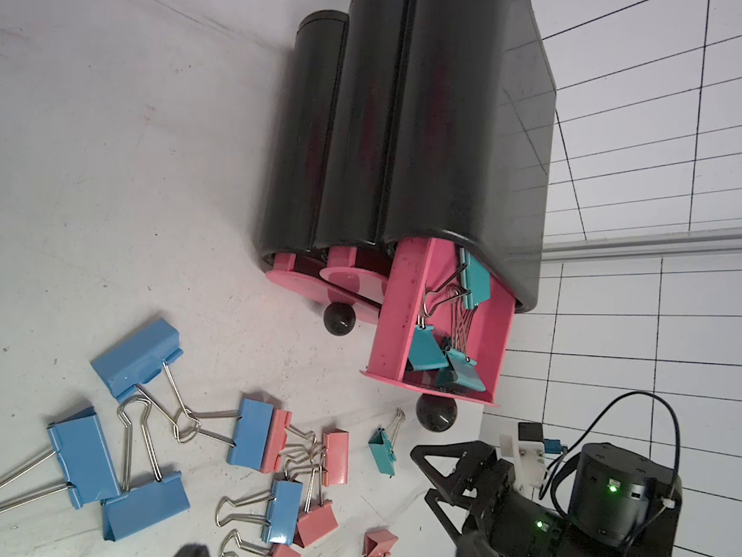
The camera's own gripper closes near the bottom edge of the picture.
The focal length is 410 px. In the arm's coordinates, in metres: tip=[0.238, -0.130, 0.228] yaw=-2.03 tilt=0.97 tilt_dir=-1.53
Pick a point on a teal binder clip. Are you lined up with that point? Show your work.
Teal binder clip: at (384, 439)
Spot straight below the gripper: (19, 410)
Gap right in the picture ~ 0.366 m
Gap up in the picture ~ -0.104 m
Picture right, in the arm's axes = (cos(yaw), sin(yaw)) = (cos(-2.03), sin(-2.03)) = (-0.443, -0.896)
Picture up, in the arm's axes = (-sin(yaw), cos(yaw)) = (0.896, -0.443)
Move = gap right * picture right + gap up * picture up = 0.366 * (-0.443, -0.896) + (-0.104) * (0.896, -0.443) = (-0.255, -0.282) m
Target = tip + move = (0.238, -0.130) + (-0.255, -0.282) = (-0.017, -0.412) m
Length of the move = sqrt((-0.255)**2 + (-0.282)**2) = 0.380 m
Lined up (within 0.02 m)? 0.380 >= 0.02, so no
